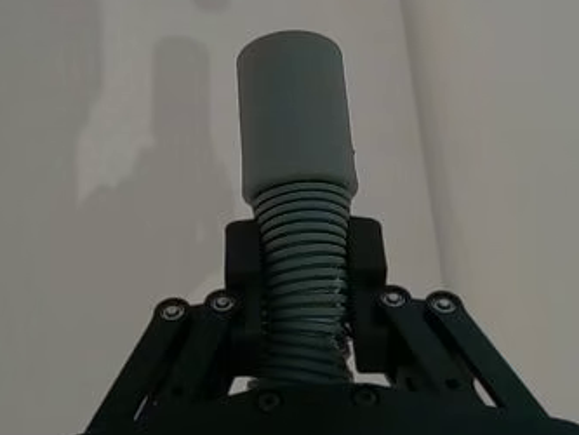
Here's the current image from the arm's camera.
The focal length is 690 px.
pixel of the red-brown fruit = Not found
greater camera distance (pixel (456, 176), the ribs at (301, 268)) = Pixel (456, 176)
